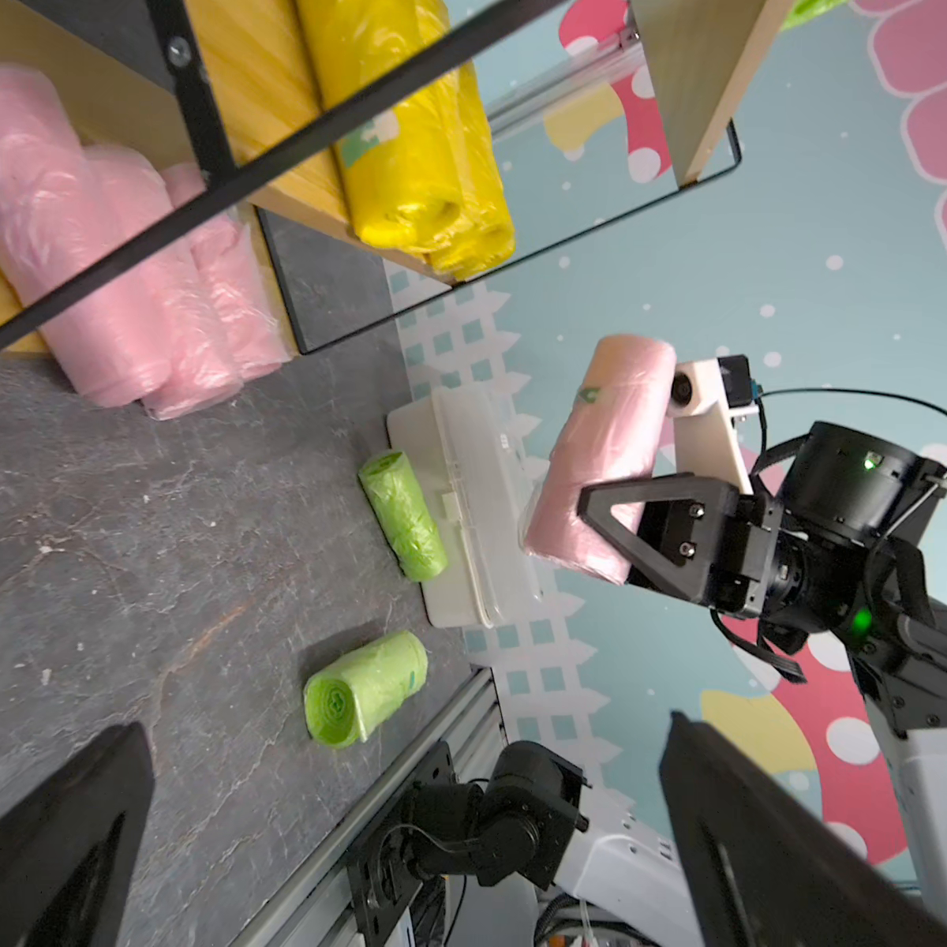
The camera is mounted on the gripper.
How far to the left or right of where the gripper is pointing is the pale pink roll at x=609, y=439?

123 mm right

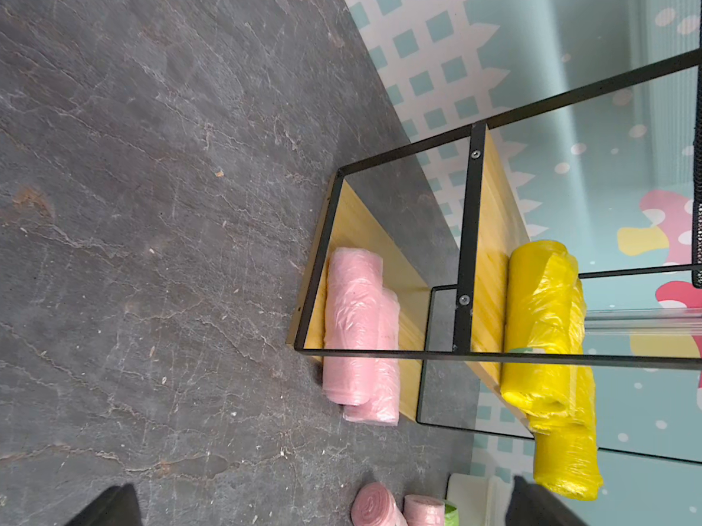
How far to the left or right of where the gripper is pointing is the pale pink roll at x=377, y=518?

65 mm right

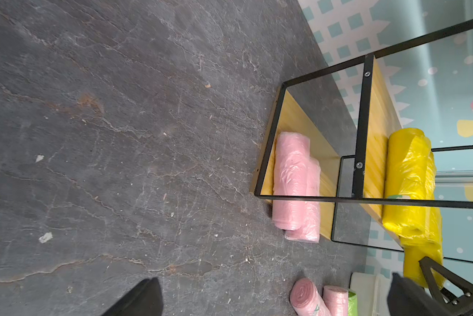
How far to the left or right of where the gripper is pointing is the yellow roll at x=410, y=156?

186 mm right

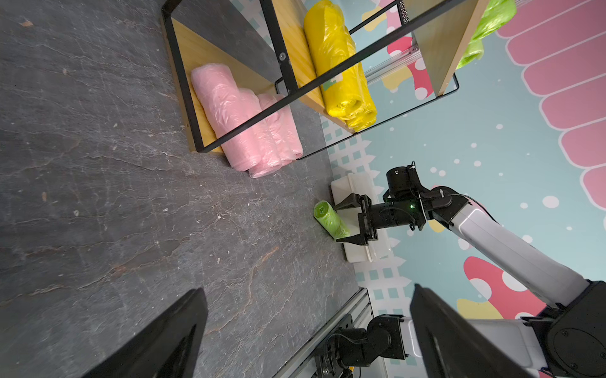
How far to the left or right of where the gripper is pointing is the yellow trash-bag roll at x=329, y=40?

30 mm right

